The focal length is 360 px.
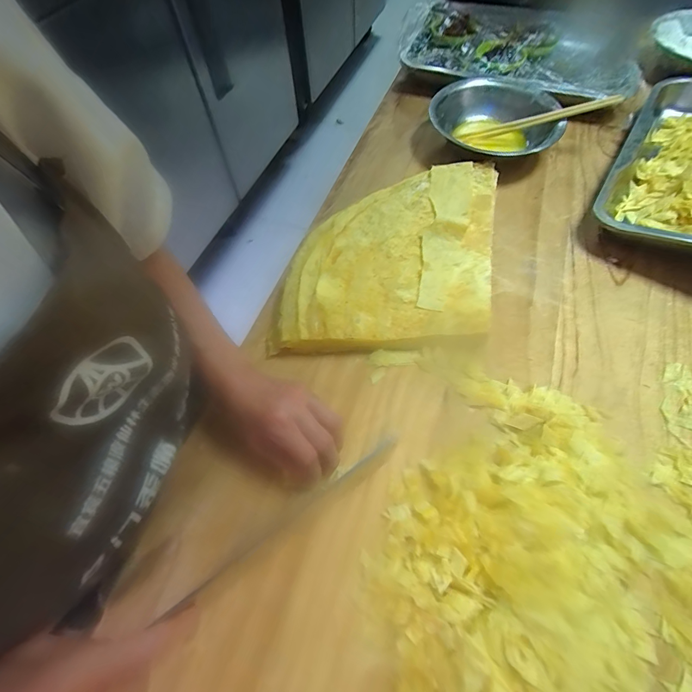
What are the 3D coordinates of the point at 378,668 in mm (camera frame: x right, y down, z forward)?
(24, 243, 273)

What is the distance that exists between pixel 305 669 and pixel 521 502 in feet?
0.69

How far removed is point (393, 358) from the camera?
398 millimetres

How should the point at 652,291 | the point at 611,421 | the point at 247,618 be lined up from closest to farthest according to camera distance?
the point at 247,618 → the point at 611,421 → the point at 652,291

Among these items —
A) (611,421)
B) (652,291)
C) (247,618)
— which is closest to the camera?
(247,618)

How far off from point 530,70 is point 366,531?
2.552 ft

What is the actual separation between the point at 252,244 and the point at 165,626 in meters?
1.59

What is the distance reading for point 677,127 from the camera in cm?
57.5

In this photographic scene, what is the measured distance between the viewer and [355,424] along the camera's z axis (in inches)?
14.31

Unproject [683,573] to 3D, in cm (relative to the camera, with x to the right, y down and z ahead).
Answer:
(27.7, 18.7, 29.8)

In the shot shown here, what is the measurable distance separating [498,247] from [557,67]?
45.7cm

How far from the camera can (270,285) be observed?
1634 mm

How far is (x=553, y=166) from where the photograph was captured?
1.864 feet

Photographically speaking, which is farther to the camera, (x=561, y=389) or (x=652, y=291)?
(x=652, y=291)

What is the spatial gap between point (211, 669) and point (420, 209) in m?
0.51

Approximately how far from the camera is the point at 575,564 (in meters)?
0.28

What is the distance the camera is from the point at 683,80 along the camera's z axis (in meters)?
0.60

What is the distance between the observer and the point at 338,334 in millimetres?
381

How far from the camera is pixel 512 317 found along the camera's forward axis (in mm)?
426

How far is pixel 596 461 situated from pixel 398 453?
177 millimetres

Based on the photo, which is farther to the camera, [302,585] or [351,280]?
[351,280]

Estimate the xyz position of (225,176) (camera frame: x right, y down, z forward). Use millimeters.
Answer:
(-421, -592, 1266)
